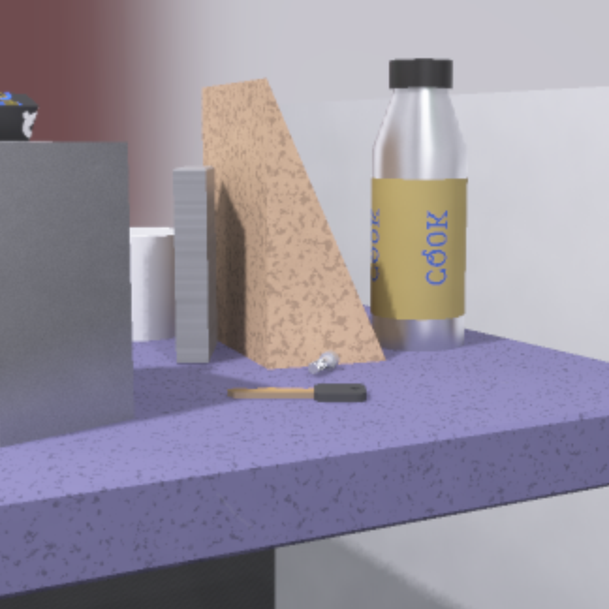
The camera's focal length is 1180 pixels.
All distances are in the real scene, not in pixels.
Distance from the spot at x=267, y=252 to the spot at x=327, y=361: 5 cm
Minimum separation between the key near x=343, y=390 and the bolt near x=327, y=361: 3 cm
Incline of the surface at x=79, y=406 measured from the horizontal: 90°
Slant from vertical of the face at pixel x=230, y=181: 0°
